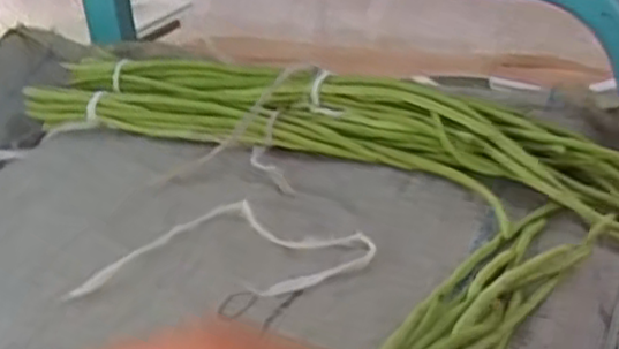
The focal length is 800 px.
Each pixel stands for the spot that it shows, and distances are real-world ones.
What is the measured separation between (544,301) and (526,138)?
0.155 metres

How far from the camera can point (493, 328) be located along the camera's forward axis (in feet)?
1.307

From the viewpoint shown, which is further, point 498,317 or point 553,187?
point 553,187

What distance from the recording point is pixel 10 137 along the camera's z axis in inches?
29.11

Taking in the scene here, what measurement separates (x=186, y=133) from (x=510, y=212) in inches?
11.07

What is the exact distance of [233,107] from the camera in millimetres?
652

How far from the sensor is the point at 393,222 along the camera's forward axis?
52.3cm

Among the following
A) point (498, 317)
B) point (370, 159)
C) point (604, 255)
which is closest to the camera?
point (498, 317)

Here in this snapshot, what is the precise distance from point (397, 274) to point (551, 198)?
12.0 cm

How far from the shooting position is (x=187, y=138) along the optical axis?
2.163 feet

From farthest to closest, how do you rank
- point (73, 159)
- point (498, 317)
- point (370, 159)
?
point (73, 159) > point (370, 159) > point (498, 317)

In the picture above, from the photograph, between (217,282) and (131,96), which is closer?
(217,282)

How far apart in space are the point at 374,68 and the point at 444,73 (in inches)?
3.20

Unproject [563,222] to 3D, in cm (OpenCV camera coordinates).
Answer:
(16.1, 3.1, 50.0)

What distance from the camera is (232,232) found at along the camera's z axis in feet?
1.712

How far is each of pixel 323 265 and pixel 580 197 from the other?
174 millimetres

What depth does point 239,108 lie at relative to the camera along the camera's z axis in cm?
64.8

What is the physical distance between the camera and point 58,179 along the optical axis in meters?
0.626

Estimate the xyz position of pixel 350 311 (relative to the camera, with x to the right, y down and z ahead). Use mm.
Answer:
(23, 76, 440)

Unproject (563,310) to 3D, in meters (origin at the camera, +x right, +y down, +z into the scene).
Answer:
(0.139, 0.074, 0.428)

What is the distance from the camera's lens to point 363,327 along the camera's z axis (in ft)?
1.403

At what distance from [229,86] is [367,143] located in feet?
0.440

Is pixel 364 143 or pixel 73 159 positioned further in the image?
pixel 73 159
